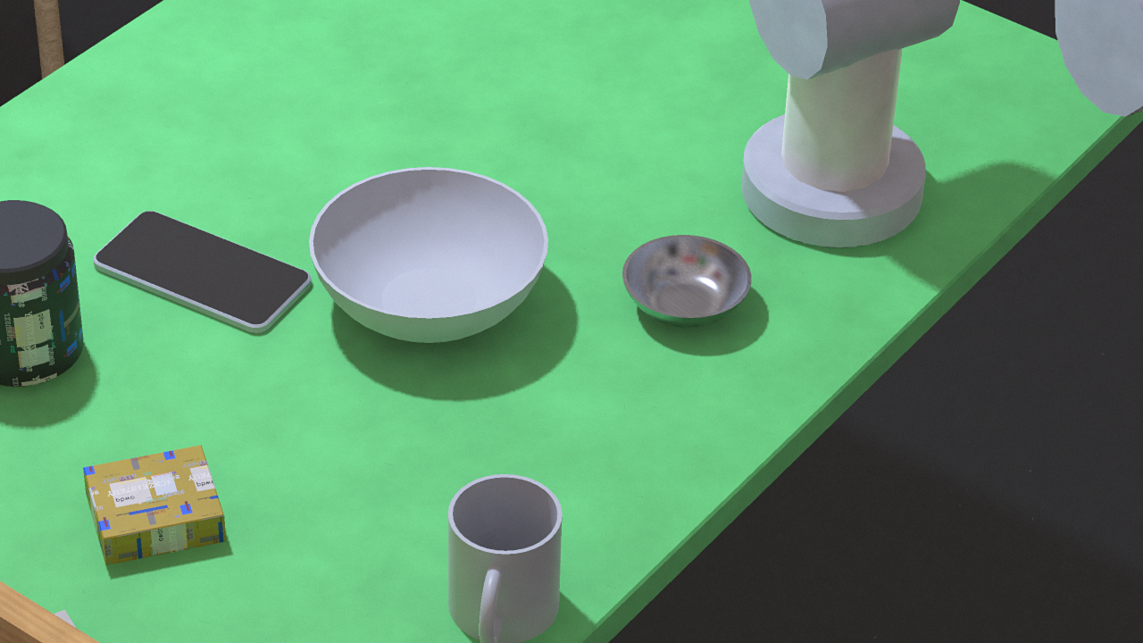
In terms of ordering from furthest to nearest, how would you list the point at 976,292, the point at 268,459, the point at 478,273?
the point at 976,292, the point at 478,273, the point at 268,459

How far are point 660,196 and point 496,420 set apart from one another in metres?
0.290

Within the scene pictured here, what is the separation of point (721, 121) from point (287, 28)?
1.239 ft

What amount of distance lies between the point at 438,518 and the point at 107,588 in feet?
0.759

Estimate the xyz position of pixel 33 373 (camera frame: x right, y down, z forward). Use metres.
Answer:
(-0.386, 0.037, 2.162)

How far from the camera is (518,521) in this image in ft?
6.625

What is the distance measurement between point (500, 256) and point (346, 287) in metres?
0.121

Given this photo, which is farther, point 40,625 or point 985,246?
point 985,246

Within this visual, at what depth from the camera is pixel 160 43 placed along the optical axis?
8.202ft

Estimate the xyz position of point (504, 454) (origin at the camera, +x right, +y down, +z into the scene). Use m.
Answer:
(-0.047, 0.094, 2.135)

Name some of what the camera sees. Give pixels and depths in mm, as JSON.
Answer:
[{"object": "bowl", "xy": [429, 252], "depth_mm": 2291}]

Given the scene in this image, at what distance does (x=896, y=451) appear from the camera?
342.5 centimetres

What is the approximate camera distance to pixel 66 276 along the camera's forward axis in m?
2.135

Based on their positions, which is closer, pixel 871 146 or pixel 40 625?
pixel 40 625

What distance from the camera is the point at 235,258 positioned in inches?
89.69

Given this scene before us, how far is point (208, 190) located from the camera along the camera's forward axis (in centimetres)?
235.3

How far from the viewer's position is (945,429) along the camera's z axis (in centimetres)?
345.5

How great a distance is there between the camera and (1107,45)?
2.037 meters
